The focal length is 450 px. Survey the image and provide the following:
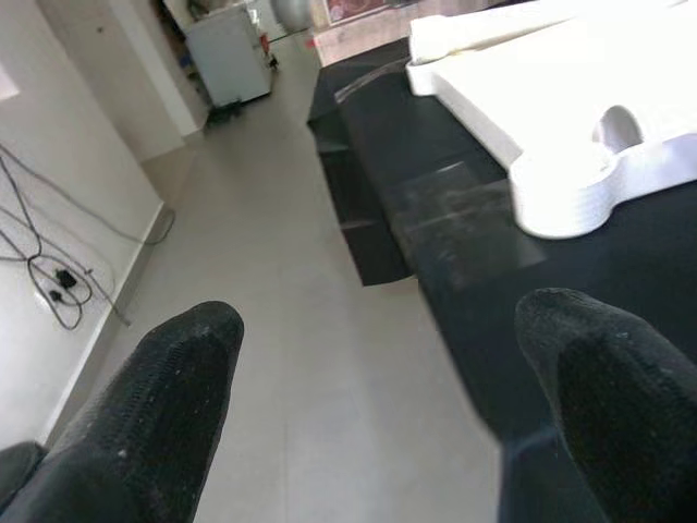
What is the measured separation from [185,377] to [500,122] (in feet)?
0.99

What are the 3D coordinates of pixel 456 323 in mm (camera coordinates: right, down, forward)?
(52, 31, 226)

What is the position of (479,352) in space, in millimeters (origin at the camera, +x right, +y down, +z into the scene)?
(58, 42, 207)

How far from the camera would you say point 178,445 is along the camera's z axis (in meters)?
0.07

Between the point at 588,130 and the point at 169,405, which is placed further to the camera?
the point at 588,130

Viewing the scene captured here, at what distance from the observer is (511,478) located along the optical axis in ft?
0.52

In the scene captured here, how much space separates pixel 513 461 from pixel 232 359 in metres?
0.12

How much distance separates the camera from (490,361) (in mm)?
201

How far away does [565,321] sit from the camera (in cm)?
8.3

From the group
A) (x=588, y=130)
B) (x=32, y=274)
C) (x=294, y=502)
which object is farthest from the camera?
(x=32, y=274)

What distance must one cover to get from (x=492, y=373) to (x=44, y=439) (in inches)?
51.13

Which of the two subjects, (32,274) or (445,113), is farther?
(32,274)

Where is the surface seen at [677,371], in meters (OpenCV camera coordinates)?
(0.047, 0.016, 0.064)

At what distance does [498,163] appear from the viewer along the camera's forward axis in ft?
1.11

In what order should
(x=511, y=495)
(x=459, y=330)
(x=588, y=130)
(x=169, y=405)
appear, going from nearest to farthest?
(x=169, y=405) < (x=511, y=495) < (x=459, y=330) < (x=588, y=130)

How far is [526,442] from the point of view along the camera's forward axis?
0.17 metres

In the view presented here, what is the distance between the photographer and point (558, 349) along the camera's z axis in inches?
3.26

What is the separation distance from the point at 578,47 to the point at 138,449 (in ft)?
1.61

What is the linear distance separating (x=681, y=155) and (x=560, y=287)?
0.10 m

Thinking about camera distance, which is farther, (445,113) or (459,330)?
(445,113)

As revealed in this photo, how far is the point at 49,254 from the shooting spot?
4.219 ft

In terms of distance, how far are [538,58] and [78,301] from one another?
1.41m

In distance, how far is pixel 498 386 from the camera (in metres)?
0.19
